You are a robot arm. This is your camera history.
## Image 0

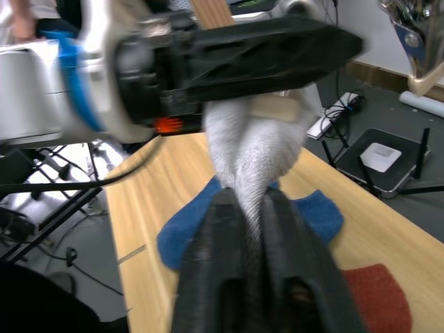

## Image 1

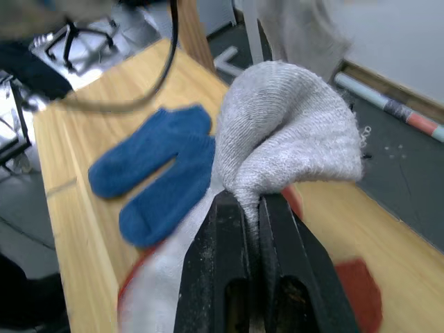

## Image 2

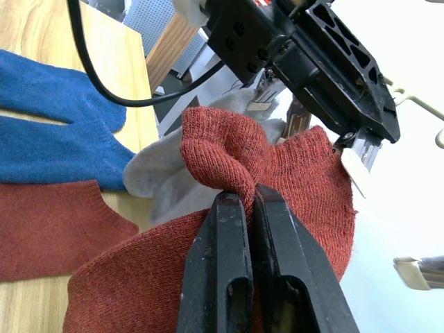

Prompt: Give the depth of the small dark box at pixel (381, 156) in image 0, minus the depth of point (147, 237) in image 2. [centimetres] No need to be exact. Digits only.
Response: 87

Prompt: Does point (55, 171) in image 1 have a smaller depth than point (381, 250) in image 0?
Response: no

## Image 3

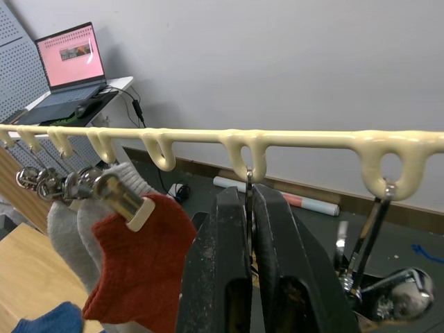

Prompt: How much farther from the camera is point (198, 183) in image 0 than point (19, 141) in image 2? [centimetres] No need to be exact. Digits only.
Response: 16

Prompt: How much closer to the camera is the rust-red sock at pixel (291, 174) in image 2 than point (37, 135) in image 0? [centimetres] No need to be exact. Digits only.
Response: 2

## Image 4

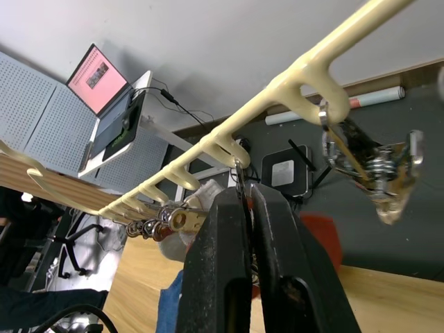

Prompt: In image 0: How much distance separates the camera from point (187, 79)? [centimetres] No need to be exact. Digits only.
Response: 11

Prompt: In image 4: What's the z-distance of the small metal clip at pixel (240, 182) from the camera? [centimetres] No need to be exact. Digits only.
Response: 10

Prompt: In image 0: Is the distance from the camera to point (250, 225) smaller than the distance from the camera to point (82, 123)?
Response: yes

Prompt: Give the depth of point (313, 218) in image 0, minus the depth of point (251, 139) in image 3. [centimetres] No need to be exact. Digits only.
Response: 19

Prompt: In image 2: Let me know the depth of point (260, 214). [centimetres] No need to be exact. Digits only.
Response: 8

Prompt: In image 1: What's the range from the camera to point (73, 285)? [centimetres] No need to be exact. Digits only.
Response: 29

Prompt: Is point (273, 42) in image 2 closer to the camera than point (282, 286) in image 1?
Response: no

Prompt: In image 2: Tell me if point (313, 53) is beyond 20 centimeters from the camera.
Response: no

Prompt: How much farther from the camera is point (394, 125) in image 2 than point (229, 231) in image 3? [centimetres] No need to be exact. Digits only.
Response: 6

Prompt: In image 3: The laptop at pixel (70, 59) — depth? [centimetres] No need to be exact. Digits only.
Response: 112

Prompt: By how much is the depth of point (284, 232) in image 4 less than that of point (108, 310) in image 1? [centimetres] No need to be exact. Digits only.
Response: 20

